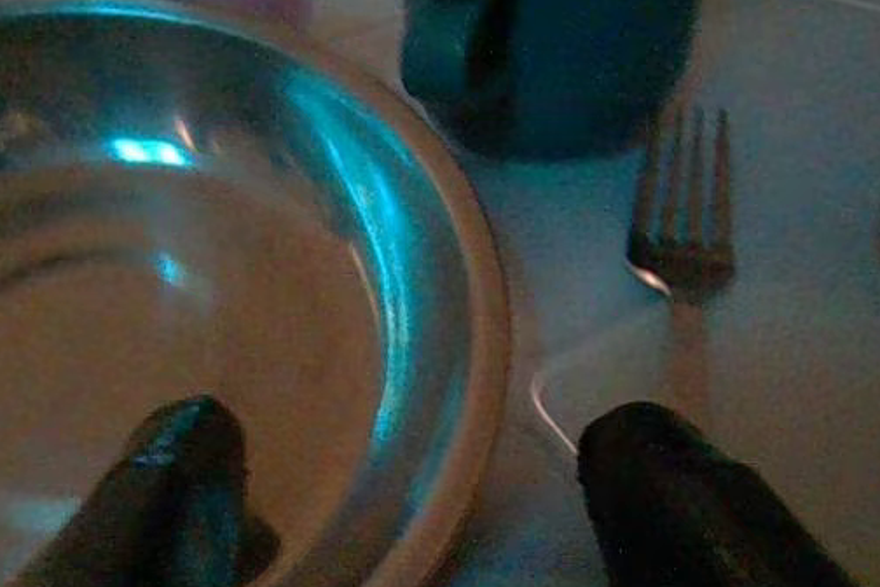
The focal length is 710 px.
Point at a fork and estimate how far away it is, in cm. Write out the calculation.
Position in the image: (678, 243)
Endpoints: (631, 267), (734, 267)
Size in the image = 734 - 631 = 103 px
Actual size ≈ 2.1 cm
Depth = focal length · actual size / size in the image = 710 · 2.1 / 103 = 14.5 cm
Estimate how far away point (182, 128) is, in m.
0.159
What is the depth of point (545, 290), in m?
0.147
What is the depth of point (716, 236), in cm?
14.9
